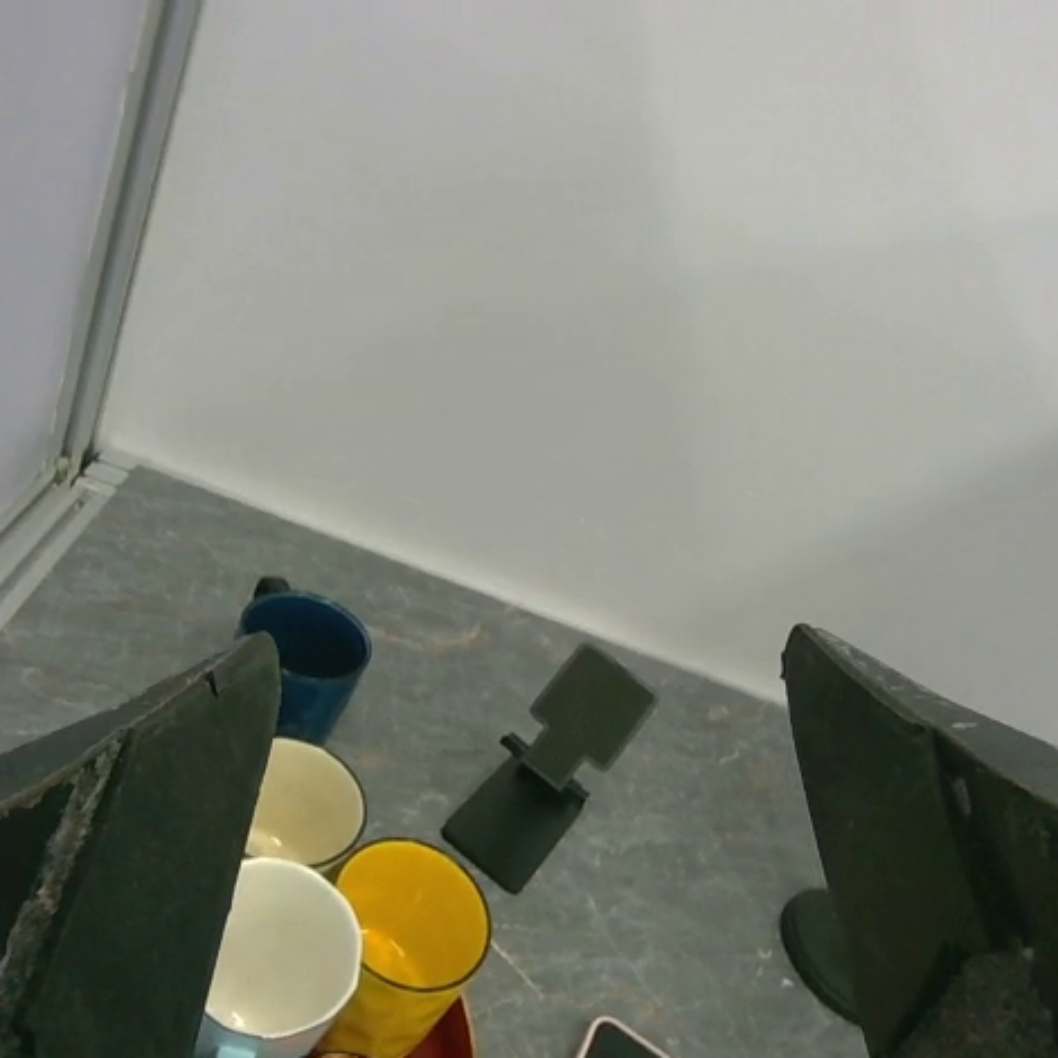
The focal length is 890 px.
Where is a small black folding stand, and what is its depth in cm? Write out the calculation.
Pixel: (590, 707)
Edges: (479, 865), (618, 665)
Apparent span = sqrt((618 - 479)^2 + (865 - 665)^2) = 244 px
Physical span ≈ 16.8 cm
Distance from the camera = focal length * physical span / apparent span = 890 * 16.8 / 244 = 61.3 cm
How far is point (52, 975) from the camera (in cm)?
8.2
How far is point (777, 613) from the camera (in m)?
0.949
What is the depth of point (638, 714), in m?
0.610
